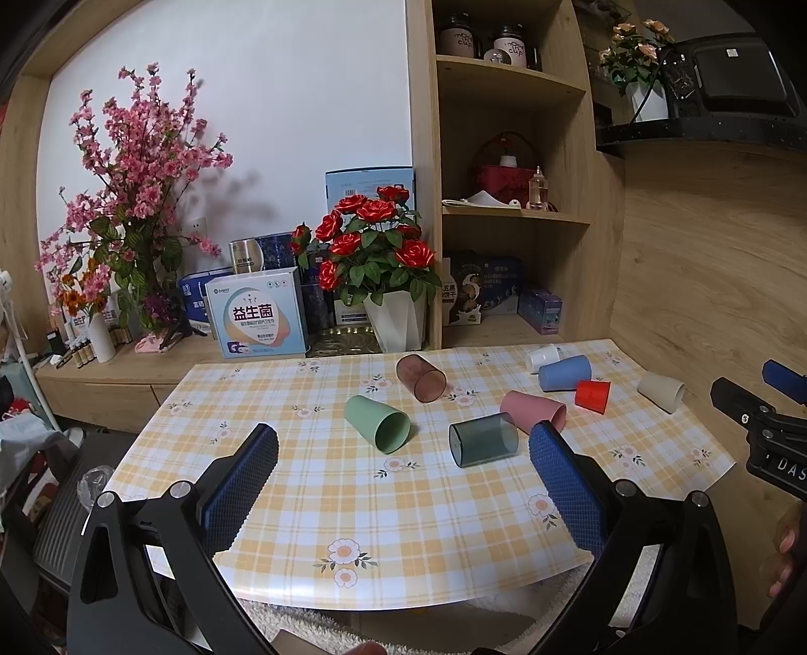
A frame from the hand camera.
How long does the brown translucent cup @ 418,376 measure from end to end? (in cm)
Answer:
11
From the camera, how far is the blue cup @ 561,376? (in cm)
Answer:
57
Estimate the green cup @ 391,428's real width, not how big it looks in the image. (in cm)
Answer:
6
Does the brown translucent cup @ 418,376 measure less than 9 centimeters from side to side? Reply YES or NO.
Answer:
YES
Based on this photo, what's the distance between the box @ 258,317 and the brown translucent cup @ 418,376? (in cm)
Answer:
50
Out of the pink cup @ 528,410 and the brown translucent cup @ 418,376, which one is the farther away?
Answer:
brown translucent cup
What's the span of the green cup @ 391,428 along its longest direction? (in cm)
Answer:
12
